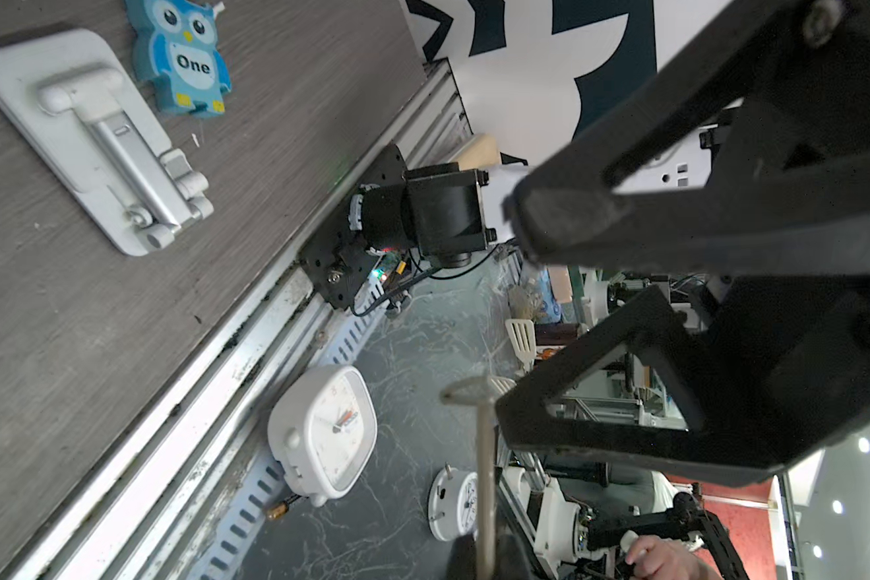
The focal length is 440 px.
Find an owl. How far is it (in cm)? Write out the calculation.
Pixel: (178, 60)
Opposite edges: (133, 54), (216, 42)
Apparent size = √((216 − 133)² + (54 − 42)²) = 84 px
Real size ≈ 5.2 cm
Distance = focal length × real size ÷ apparent size = 440 × 5.2 ÷ 84 = 27.2 cm
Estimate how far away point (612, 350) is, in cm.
14.2
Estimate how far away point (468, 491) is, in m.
0.602
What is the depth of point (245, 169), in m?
0.351
